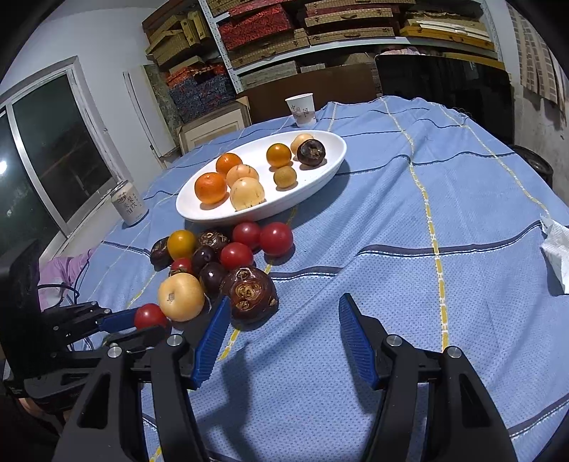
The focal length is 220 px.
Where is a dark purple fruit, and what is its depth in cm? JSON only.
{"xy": [212, 275], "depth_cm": 16.4}
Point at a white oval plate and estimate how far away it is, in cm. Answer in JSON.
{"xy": [192, 204], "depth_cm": 29.8}
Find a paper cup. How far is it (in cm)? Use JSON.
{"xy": [301, 105], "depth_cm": 46.5}
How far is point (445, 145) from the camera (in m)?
0.249
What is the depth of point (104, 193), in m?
1.060
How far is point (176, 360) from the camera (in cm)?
6.3
